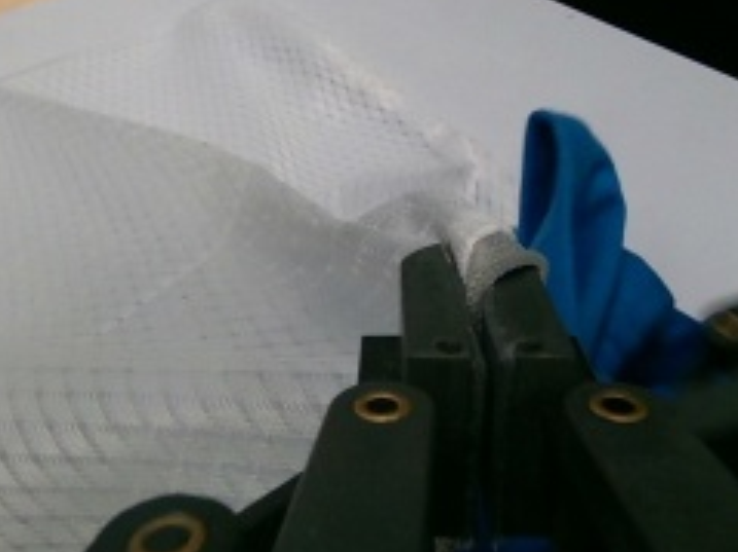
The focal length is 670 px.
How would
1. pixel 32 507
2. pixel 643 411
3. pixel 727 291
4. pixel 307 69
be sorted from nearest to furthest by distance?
pixel 643 411 → pixel 32 507 → pixel 727 291 → pixel 307 69

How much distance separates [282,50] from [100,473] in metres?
0.236

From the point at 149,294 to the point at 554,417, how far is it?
0.626ft

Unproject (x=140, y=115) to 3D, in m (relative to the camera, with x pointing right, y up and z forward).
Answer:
(-0.103, 0.073, 0.306)

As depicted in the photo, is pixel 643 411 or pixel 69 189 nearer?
pixel 643 411

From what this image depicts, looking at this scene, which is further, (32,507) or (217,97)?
(217,97)

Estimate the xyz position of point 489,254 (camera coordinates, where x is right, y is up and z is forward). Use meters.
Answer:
(0.019, 0.003, 0.105)

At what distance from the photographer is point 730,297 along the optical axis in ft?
0.818

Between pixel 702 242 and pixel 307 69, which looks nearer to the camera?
pixel 702 242

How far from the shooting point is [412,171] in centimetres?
28.7

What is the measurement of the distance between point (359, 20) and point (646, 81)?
6.24 inches

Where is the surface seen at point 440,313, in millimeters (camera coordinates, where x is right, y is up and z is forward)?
(9, -5, 89)

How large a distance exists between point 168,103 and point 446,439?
0.904 feet

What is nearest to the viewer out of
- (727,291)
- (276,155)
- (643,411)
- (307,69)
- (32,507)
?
(643,411)

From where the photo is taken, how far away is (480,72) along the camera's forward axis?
343 millimetres

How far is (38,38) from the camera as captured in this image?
0.345 metres

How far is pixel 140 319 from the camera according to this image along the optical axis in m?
0.228

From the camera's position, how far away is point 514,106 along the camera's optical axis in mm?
325

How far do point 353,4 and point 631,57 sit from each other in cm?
15.8

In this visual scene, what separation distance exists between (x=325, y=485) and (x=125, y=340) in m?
0.174

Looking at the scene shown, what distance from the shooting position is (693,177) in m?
0.295

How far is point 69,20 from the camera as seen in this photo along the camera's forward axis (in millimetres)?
358

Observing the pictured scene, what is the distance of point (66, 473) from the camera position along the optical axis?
0.178 meters
